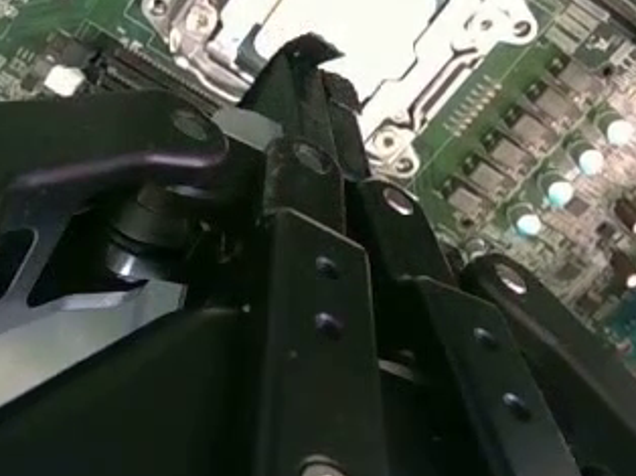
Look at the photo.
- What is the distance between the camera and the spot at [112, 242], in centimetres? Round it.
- 11 cm
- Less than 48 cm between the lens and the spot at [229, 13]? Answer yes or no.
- yes
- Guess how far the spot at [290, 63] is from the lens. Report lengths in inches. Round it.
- 6 in
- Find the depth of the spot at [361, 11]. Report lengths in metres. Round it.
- 0.23 m
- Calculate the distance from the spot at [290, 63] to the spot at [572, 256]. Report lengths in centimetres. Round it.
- 17 cm
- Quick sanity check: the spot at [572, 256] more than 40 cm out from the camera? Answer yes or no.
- no
